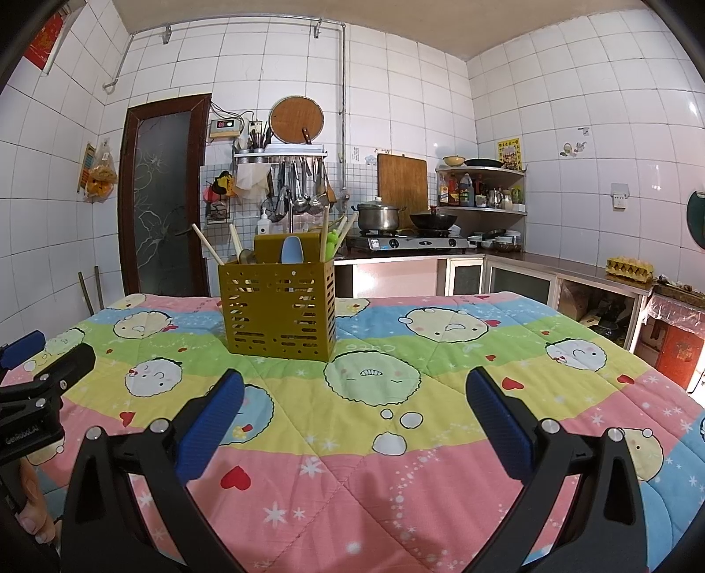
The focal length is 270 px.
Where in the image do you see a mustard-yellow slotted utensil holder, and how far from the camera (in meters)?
(280,309), 0.341 meters

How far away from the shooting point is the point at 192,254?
1.505 meters

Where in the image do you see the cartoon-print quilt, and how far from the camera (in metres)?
(440, 414), 0.232 metres

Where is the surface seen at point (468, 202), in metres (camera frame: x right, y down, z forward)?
(0.899, -0.676, 1.917)

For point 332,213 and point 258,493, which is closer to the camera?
point 258,493

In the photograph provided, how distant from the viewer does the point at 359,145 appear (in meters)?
1.735

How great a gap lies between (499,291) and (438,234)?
21.04 inches

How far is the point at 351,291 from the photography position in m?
1.339

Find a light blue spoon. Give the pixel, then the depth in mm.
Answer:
[291,251], 392 mm

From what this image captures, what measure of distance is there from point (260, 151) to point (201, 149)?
1.348 feet

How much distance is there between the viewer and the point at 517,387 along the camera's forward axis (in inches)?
9.70

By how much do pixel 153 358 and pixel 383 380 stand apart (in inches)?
13.09

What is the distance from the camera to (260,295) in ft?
1.113

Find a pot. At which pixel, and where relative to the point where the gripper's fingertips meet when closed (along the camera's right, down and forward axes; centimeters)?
[379, 217], offset (14.2, -44.0, 135.8)

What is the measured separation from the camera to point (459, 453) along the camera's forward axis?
17.9 cm

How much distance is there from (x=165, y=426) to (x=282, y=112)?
1.904 m

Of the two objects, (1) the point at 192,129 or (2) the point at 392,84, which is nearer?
(1) the point at 192,129

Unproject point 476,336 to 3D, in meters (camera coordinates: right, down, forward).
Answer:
(0.187, 0.072, 0.381)

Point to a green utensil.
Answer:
(332, 243)

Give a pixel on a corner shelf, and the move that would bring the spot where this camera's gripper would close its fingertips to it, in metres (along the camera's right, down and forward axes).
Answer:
(482,195), offset (1.010, -0.778, 1.746)

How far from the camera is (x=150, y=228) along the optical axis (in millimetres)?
1368

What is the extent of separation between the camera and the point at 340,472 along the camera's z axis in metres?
0.172
